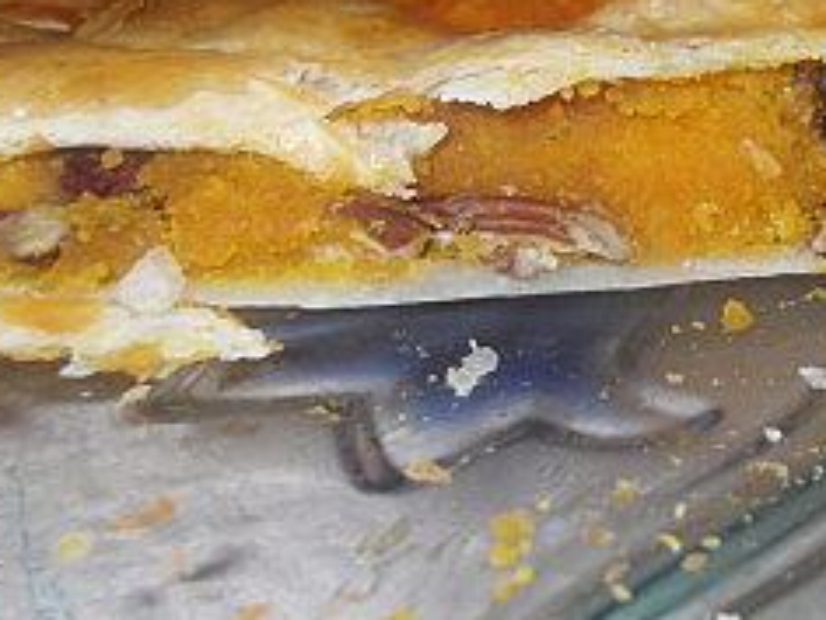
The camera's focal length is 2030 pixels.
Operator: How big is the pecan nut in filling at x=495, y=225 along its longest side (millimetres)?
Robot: 30
